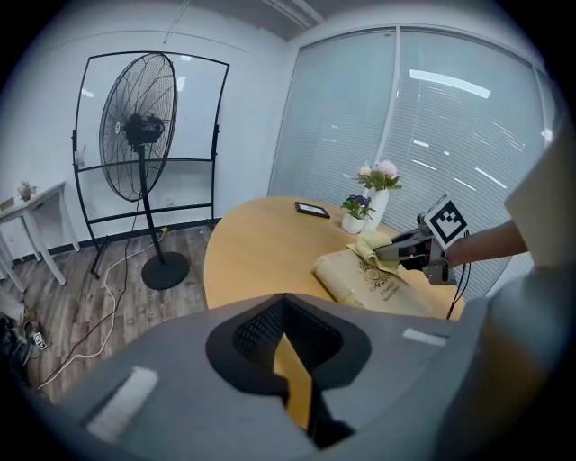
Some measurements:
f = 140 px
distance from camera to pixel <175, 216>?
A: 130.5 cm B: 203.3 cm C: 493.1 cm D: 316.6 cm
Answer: A
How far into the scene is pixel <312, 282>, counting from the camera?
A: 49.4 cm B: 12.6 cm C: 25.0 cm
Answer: C
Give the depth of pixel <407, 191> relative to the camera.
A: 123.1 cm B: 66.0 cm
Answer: B
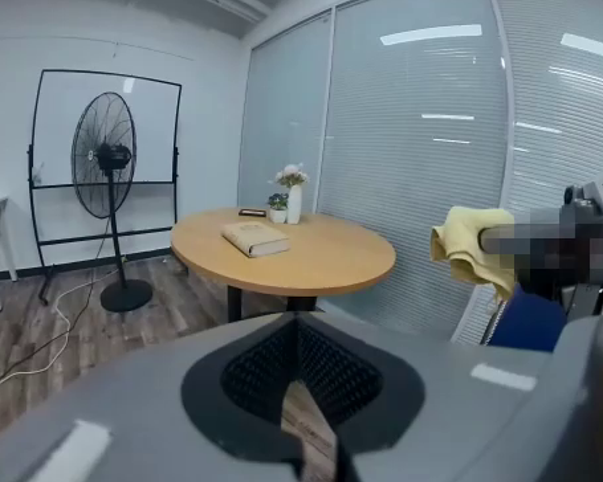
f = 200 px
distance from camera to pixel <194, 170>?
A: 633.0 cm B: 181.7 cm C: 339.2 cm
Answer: B
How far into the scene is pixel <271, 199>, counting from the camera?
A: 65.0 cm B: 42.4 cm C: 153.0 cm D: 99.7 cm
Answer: D
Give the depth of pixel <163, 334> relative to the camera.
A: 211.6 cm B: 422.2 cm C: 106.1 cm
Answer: C
